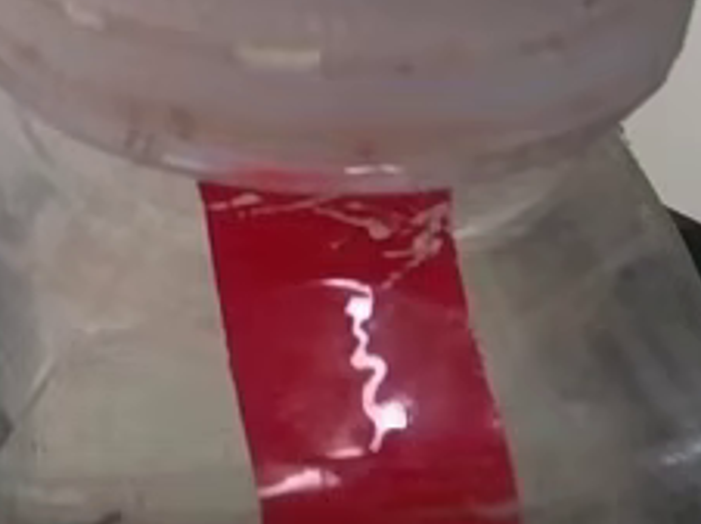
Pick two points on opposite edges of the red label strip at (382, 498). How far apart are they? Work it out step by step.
Actual size: about 1.2 cm
Edges: (262, 514), (517, 482)
Size in pixels = sqrt((517 - 262)^2 + (514 - 482)^2) = 257 px
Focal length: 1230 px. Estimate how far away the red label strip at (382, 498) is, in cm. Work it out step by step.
Depth = focal length * actual size / size in pixels = 1230 * 1.2 / 257 = 5.7 cm
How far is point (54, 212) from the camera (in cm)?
6.3
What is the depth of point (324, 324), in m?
0.058
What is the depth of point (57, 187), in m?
0.064
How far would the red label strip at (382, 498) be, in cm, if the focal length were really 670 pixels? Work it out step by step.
Depth = focal length * actual size / size in pixels = 670 * 1.2 / 257 = 3.1 cm
